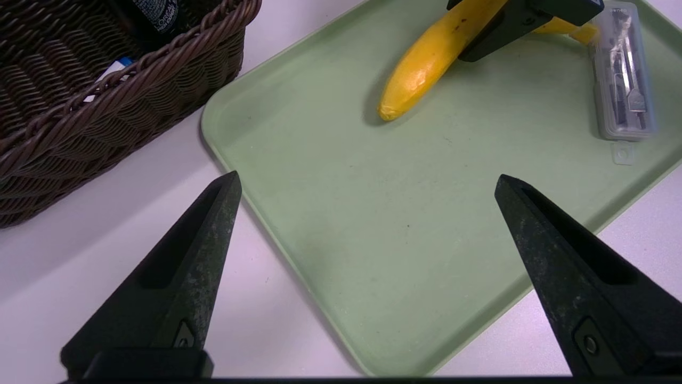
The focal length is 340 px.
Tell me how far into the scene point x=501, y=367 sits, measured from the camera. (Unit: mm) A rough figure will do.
236 millimetres
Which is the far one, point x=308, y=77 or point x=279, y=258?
point x=308, y=77
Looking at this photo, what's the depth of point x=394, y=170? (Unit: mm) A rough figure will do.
277 millimetres
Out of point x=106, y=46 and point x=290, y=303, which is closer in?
point x=290, y=303
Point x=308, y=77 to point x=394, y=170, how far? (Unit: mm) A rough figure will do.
113 millimetres
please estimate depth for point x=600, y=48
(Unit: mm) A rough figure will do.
289 millimetres
